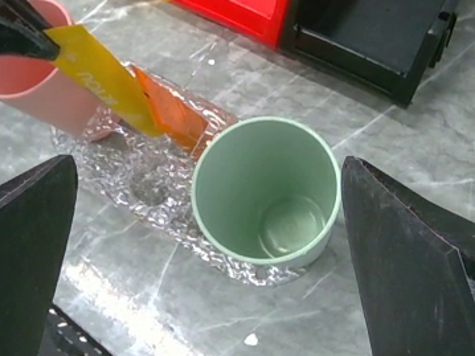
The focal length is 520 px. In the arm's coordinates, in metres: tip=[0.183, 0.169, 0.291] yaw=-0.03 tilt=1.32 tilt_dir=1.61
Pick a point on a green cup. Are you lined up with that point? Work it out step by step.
Green cup: pixel (267, 187)
Where the gripper would land if it went straight down: (290, 255)
Offset right in the picture ≈ -0.027 m
Offset up in the picture ≈ 0.064 m
Picture right, in the arm's axes = (cos(yaw), sin(yaw)) = (cos(-0.03), sin(-0.03)) = (1.000, -0.030)
Picture up, in the arm's axes = (-sin(yaw), cos(yaw)) = (0.030, 1.000)
Move = offset right × picture right + offset up × picture up = -0.027 × (1.000, -0.030) + 0.064 × (0.030, 1.000) = (-0.025, 0.065) m
New position = tip + move = (0.183, 0.169) + (-0.025, 0.065) = (0.158, 0.234) m
Distance to move = √((-0.025)² + 0.065²) = 0.070 m
Lined up (within 0.02 m)? 0.070 ≥ 0.02, so no
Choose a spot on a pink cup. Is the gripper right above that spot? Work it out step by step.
Pink cup: pixel (36, 88)
Where the gripper would land if it went straight down: (290, 255)
Offset right in the picture ≈ -0.172 m
Offset up in the picture ≈ 0.119 m
Picture right, in the arm's axes = (cos(yaw), sin(yaw)) = (cos(-0.03), sin(-0.03)) = (1.000, -0.030)
Picture up, in the arm's axes = (-sin(yaw), cos(yaw)) = (0.030, 1.000)
Move = offset right × picture right + offset up × picture up = -0.172 × (1.000, -0.030) + 0.119 × (0.030, 1.000) = (-0.168, 0.124) m
New position = tip + move = (0.183, 0.169) + (-0.168, 0.124) = (0.015, 0.293) m
Distance to move = √((-0.168)² + 0.124²) = 0.209 m
Lined up (within 0.02 m)? 0.209 ≥ 0.02, so no
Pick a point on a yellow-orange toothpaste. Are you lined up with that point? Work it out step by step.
Yellow-orange toothpaste: pixel (102, 74)
Where the gripper would land if it went straight down: (290, 255)
Offset right in the picture ≈ -0.113 m
Offset up in the picture ≈ 0.115 m
Picture right, in the arm's axes = (cos(yaw), sin(yaw)) = (cos(-0.03), sin(-0.03)) = (1.000, -0.030)
Picture up, in the arm's axes = (-sin(yaw), cos(yaw)) = (0.030, 1.000)
Move = offset right × picture right + offset up × picture up = -0.113 × (1.000, -0.030) + 0.115 × (0.030, 1.000) = (-0.110, 0.118) m
New position = tip + move = (0.183, 0.169) + (-0.110, 0.118) = (0.073, 0.287) m
Distance to move = √((-0.110)² + 0.118²) = 0.161 m
Lined up (within 0.02 m)? 0.161 ≥ 0.02, so no
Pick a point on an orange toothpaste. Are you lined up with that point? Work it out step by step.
Orange toothpaste: pixel (175, 107)
Where the gripper would land if it went straight down: (290, 255)
Offset right in the picture ≈ -0.073 m
Offset up in the picture ≈ 0.099 m
Picture right, in the arm's axes = (cos(yaw), sin(yaw)) = (cos(-0.03), sin(-0.03)) = (1.000, -0.030)
Picture up, in the arm's axes = (-sin(yaw), cos(yaw)) = (0.030, 1.000)
Move = offset right × picture right + offset up × picture up = -0.073 × (1.000, -0.030) + 0.099 × (0.030, 1.000) = (-0.070, 0.101) m
New position = tip + move = (0.183, 0.169) + (-0.070, 0.101) = (0.113, 0.270) m
Distance to move = √((-0.070)² + 0.101²) = 0.123 m
Lined up (within 0.02 m)? 0.123 ≥ 0.02, so no
